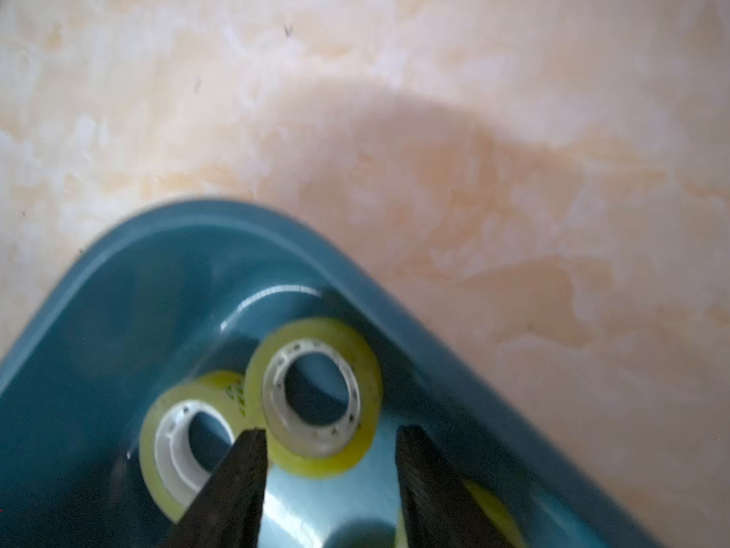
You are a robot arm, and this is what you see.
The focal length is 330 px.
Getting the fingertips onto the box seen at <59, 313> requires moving 6.6 centimeters left, 4.3 centimeters up and 0.4 centimeters forward.
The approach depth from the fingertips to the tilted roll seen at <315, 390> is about 2.8 centimeters.
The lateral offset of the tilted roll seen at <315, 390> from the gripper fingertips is 0.4 centimeters left.
